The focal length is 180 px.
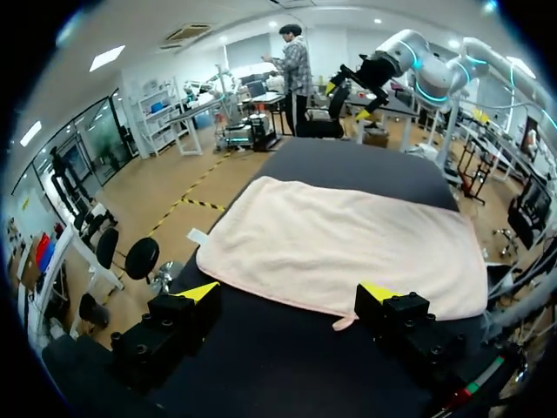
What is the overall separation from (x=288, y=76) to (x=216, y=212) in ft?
5.382

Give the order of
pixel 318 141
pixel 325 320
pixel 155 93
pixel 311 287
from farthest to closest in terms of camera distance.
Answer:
pixel 155 93 > pixel 318 141 > pixel 311 287 > pixel 325 320

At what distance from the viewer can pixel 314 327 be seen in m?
0.256

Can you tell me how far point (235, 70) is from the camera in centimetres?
310.6

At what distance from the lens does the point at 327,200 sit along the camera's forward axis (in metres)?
0.447

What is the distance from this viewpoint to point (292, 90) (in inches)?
67.74

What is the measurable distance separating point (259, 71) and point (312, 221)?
4.268 metres

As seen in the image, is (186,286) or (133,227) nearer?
(186,286)

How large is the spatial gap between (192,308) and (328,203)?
1.322 ft

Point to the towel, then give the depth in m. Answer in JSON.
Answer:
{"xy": [339, 245], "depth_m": 0.356}

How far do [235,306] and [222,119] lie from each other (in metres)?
3.855

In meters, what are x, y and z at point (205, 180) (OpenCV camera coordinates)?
(-0.885, -0.387, 1.892)

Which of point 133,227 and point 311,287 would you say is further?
point 133,227

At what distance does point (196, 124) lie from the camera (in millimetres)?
3282

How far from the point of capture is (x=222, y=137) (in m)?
2.365

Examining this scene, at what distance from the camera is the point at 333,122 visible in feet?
5.524

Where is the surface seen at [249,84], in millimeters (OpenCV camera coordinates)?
(-428, -1547, 1756)

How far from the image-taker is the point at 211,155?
7.650ft
